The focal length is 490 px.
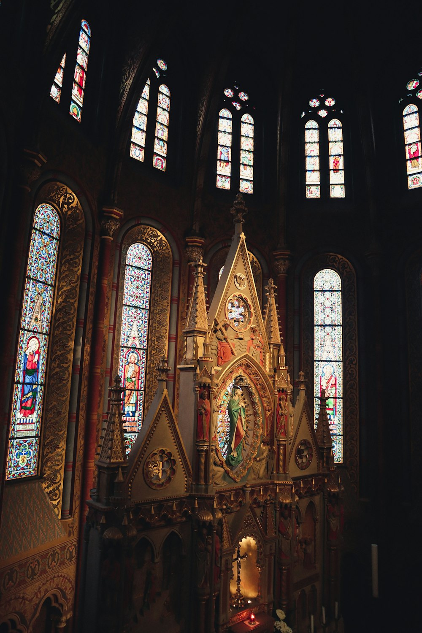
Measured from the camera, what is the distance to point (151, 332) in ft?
41.9

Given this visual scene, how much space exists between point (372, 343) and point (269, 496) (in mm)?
6083

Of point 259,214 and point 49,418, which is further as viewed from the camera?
point 259,214

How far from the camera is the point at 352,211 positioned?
14.7 metres

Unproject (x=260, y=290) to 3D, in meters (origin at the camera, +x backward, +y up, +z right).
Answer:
(-14.41, 0.78, 1.47)

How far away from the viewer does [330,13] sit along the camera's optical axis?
1400cm

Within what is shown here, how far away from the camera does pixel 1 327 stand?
28.1 ft

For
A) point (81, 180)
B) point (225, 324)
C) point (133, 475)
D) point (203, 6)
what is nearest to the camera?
point (133, 475)

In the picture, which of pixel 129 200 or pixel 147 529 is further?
pixel 129 200

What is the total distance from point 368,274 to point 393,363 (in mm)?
2681

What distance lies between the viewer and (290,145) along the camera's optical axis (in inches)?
602

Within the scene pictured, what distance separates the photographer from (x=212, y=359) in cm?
872

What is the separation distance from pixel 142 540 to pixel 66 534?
333 cm

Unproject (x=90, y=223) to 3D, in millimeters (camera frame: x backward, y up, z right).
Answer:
(-11328, 2156, -2813)

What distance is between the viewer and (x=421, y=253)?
13.6 metres

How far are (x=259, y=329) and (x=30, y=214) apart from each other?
495 cm

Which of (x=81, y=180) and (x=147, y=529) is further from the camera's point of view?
(x=81, y=180)

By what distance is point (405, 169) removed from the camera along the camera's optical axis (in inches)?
566

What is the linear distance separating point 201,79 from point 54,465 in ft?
34.9

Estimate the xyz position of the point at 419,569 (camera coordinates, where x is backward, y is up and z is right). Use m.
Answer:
(-11.84, -6.16, 5.08)

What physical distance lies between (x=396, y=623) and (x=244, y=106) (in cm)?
1473

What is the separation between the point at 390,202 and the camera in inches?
555

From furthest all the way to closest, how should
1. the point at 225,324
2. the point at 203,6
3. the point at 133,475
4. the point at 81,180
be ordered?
the point at 203,6, the point at 81,180, the point at 225,324, the point at 133,475
